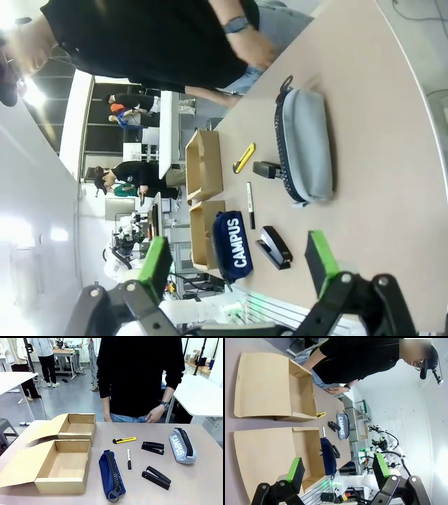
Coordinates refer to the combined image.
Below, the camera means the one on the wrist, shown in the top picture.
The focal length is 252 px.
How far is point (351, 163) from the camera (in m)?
0.393
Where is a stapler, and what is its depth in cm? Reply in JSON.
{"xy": [274, 246], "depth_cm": 55.2}
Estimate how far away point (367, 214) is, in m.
0.355
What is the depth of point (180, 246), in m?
2.504
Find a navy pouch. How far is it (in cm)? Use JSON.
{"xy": [234, 245], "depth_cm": 72.5}
